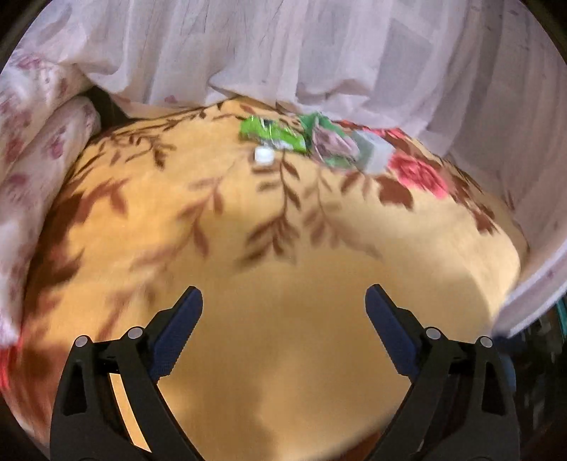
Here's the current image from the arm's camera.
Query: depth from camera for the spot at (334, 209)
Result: 30.3 cm
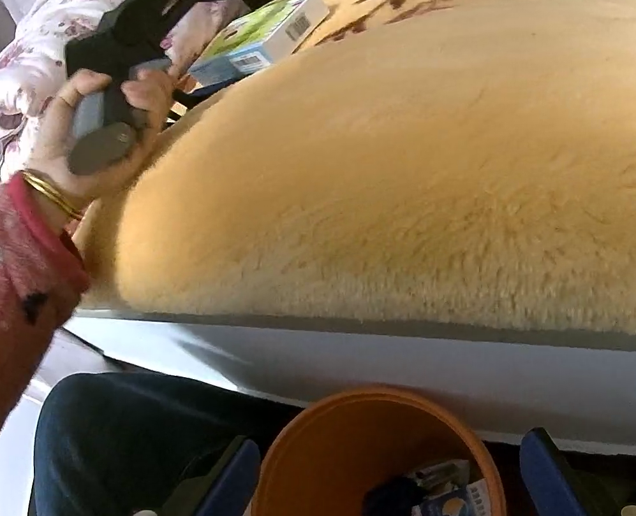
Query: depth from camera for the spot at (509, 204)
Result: 8.8 cm
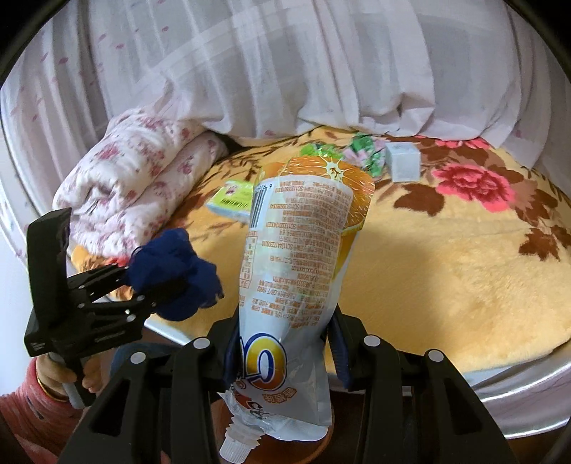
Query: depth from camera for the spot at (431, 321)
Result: 17.5 cm
